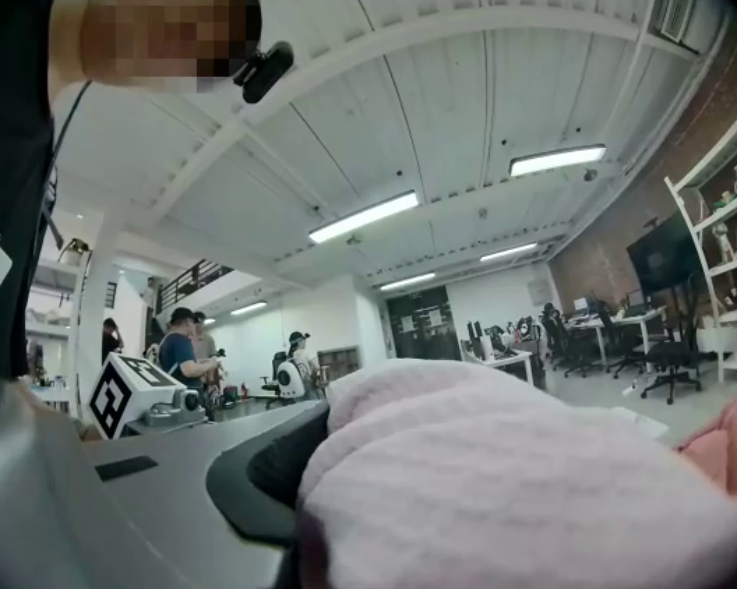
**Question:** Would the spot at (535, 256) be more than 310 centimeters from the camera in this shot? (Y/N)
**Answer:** Y

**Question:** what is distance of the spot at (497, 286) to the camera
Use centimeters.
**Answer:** 552 centimeters

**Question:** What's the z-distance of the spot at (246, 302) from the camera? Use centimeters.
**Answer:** 511 centimeters

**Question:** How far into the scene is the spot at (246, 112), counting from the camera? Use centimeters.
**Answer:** 110 centimeters

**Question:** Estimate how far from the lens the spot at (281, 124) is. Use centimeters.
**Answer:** 145 centimeters

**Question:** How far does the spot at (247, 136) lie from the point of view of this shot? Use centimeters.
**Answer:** 144 centimeters

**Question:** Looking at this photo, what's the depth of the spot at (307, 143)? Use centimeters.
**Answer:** 170 centimeters

